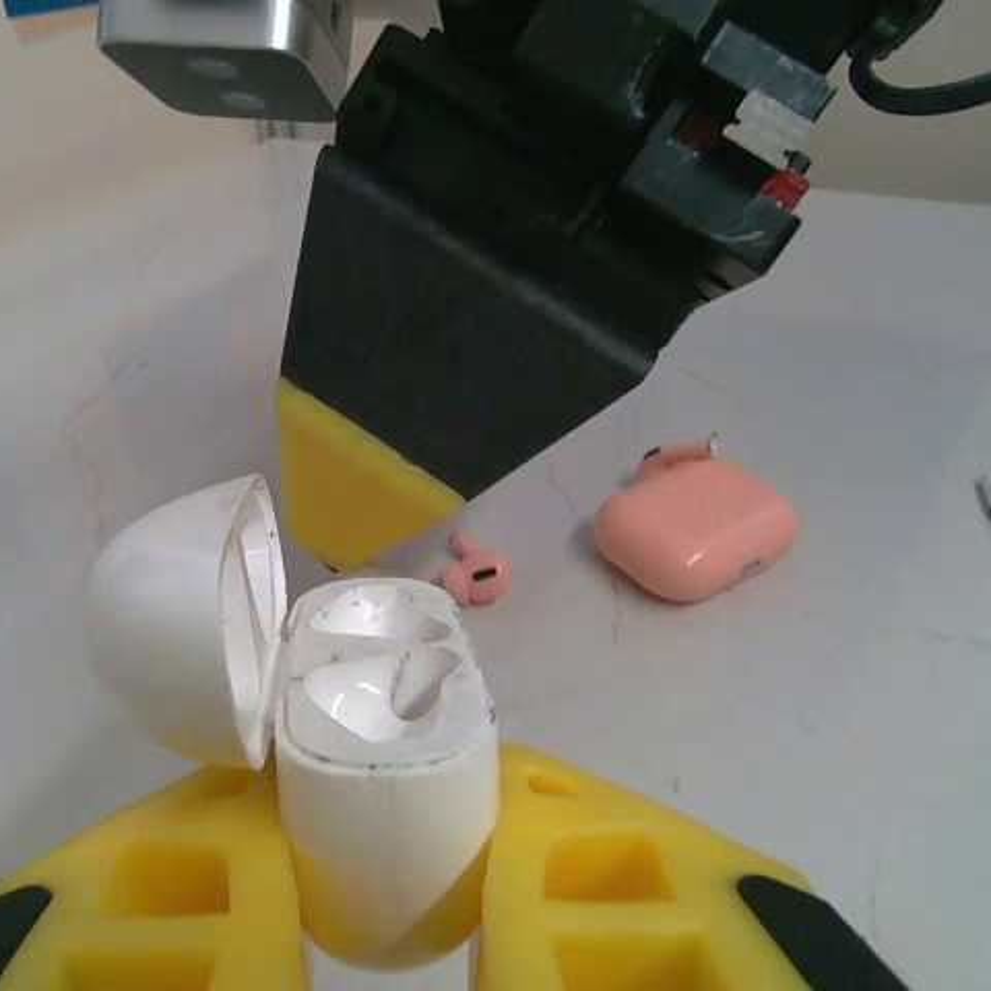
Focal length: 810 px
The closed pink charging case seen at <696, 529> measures 4.6 centimeters across.
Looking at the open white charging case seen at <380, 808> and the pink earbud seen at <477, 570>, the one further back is the pink earbud.
